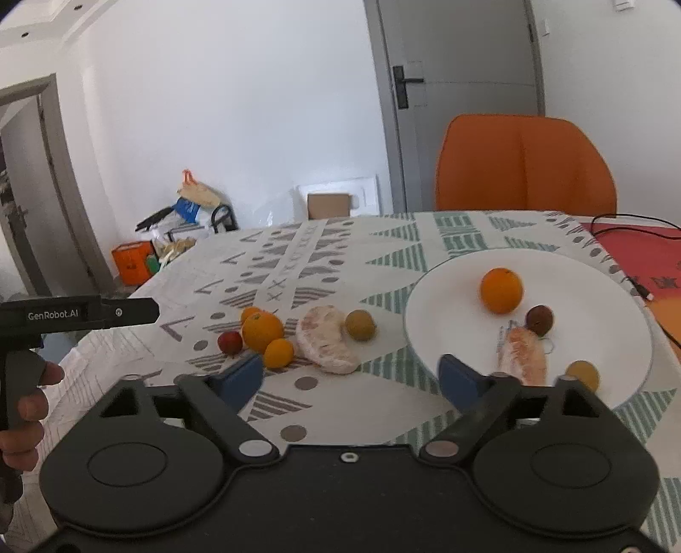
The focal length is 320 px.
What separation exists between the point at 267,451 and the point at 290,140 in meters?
1.82

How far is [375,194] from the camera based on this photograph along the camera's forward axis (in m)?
1.71

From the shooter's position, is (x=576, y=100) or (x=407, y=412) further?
(x=576, y=100)

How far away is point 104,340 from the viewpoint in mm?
330

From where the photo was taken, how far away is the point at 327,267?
15.56 inches

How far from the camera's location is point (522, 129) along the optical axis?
0.65m

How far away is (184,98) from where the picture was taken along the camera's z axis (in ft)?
5.12

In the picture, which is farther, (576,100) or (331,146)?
(331,146)

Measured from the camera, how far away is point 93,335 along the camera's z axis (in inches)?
13.52

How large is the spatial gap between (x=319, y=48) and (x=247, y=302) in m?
1.60

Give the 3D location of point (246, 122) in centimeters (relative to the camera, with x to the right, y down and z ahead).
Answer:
(-60.2, -92.4, 162.1)

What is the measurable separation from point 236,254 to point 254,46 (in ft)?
5.18

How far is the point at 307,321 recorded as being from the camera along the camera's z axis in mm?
285

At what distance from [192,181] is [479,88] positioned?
1.79 meters

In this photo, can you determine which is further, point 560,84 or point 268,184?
point 268,184

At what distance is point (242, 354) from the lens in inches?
11.26

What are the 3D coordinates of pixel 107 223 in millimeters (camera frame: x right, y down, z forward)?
(-2065, -498, 2104)

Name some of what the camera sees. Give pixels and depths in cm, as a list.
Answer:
- yellow-green fruit (360, 324): 27.2 cm
- orange chair (525, 163): 66.6 cm
- red fruit (230, 341): 28.0 cm
- white plate (430, 314): 25.3 cm
- peeled pomelo segment (523, 355): 19.6 cm
- dark brown fruit (539, 319): 22.5 cm
